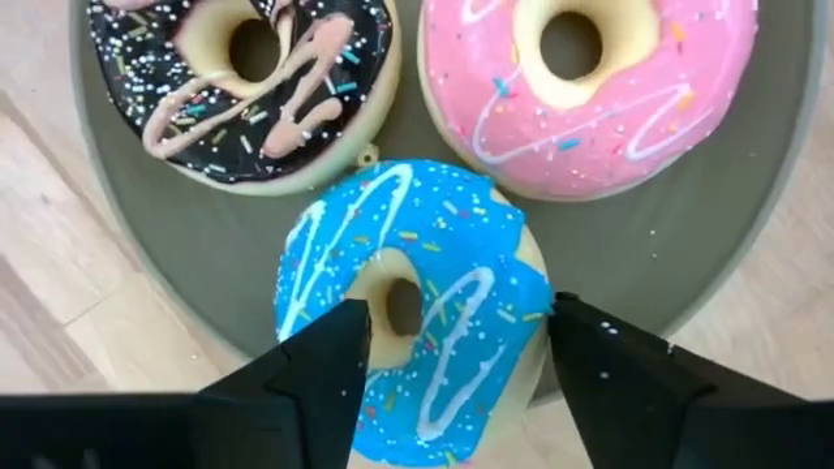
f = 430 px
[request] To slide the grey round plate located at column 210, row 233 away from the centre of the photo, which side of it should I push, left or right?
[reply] Right.
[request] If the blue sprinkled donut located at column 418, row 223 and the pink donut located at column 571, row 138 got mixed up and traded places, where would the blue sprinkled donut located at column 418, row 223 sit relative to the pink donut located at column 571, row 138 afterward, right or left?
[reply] Right.
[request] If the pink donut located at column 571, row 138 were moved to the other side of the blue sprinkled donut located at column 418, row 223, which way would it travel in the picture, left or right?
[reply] Left.
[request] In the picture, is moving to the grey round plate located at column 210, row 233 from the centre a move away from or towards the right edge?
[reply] Away from.
